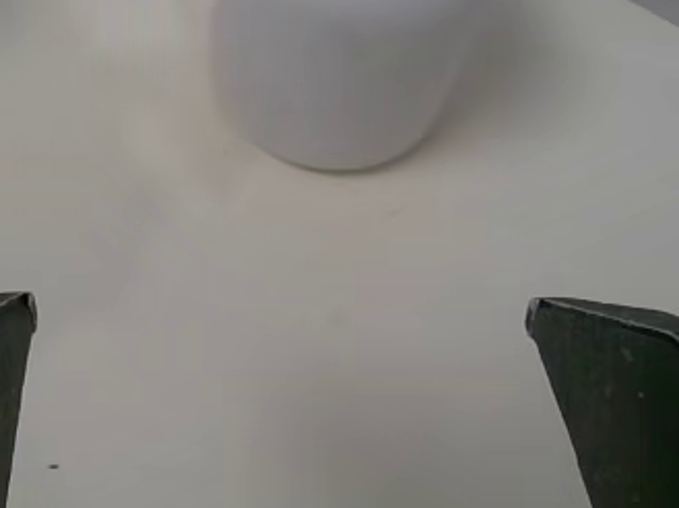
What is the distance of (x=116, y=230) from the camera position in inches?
9.27

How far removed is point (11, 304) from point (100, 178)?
157mm

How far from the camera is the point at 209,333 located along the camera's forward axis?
229 millimetres

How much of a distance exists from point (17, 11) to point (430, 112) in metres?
0.138

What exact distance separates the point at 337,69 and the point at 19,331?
0.448ft

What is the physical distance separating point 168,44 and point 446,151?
9.8 centimetres

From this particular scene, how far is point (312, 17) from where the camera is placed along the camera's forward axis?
0.199 meters

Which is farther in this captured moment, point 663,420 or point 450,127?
point 450,127

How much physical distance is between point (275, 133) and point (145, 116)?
0.146 feet

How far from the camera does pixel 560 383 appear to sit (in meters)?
0.101

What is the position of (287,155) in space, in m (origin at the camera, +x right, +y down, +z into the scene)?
(-0.016, -0.030, 0.250)

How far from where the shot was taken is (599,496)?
9.3cm

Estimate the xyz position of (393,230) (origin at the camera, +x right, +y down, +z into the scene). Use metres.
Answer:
(0.016, -0.007, 0.255)

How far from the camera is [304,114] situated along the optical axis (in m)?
0.229

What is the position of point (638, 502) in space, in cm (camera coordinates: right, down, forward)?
(2.9, 2.4, 8.5)

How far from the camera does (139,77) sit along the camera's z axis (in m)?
0.257

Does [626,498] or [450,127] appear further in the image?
[450,127]

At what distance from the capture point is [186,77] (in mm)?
261

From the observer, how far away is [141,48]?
0.857 ft

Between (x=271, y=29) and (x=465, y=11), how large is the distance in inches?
1.89

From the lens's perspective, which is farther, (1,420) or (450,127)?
(450,127)
